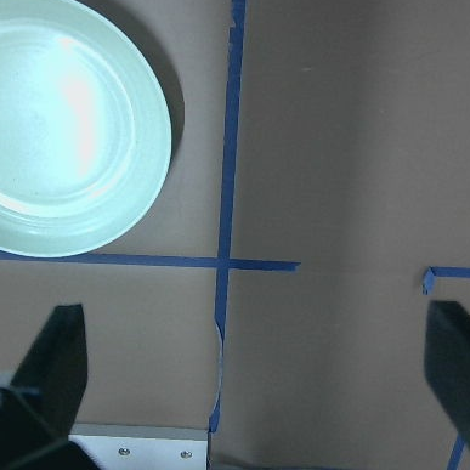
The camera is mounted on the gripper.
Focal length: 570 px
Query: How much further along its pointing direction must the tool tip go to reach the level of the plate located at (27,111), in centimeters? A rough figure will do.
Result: 25 centimeters
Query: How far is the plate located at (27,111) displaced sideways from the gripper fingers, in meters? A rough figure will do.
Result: 0.15 meters left
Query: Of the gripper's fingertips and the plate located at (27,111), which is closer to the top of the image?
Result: the plate located at (27,111)
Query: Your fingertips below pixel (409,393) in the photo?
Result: no
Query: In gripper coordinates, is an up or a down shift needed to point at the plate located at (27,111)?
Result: up
